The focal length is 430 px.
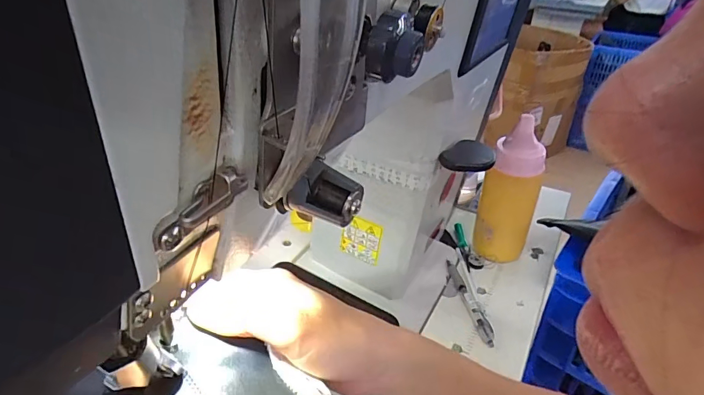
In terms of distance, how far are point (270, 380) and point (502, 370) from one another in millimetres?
305

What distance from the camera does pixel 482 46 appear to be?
14.52 inches

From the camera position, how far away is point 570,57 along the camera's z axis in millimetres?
2118

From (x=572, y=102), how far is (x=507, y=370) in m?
2.129

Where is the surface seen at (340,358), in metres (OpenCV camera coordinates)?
(-0.006, 0.089, 0.235)

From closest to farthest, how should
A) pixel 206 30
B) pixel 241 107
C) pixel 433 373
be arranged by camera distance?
1. pixel 206 30
2. pixel 241 107
3. pixel 433 373

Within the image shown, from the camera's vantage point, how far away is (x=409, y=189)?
1.379 ft

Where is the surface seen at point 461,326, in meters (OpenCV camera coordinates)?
(0.126, 0.149, 0.491)

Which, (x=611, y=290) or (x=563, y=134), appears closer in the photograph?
(x=611, y=290)

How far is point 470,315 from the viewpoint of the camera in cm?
50.6

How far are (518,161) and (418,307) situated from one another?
212 millimetres

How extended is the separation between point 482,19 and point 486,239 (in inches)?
12.37

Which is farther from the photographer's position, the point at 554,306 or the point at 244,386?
the point at 554,306

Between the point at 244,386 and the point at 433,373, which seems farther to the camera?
the point at 433,373

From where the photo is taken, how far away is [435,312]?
0.509 m

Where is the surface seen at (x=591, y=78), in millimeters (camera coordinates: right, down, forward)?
(1309, -652, 2320)

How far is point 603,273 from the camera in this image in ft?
0.255

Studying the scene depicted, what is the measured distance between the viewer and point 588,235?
0.547 meters

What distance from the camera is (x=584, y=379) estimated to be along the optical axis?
1.865 feet

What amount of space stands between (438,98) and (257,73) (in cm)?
24.9

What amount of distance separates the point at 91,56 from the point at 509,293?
0.535 m

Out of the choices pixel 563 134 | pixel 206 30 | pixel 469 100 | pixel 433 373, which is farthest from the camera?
pixel 563 134

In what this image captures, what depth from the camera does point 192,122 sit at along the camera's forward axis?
0.124 meters
